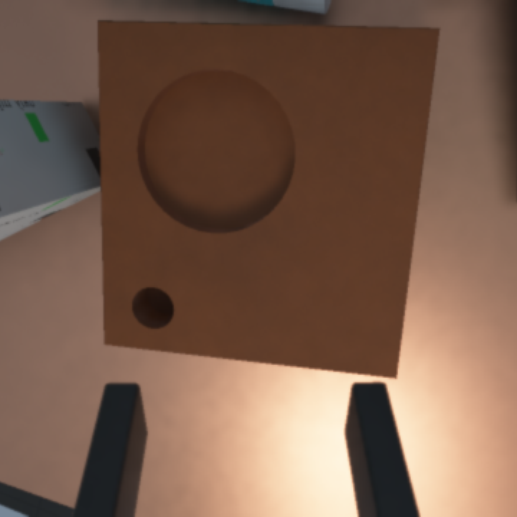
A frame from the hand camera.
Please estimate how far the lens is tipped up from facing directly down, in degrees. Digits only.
17
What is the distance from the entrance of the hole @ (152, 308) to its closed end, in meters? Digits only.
0.015
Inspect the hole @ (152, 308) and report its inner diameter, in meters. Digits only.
0.015
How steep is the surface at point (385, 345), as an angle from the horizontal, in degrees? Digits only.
0
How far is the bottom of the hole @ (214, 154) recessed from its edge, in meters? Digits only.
0.007
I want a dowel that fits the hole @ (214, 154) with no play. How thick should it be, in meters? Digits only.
0.050
